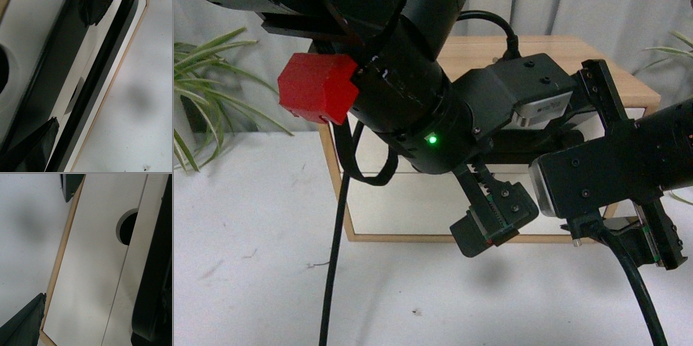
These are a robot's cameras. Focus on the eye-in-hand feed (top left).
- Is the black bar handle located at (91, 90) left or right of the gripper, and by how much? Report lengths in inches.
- 0.5 inches left
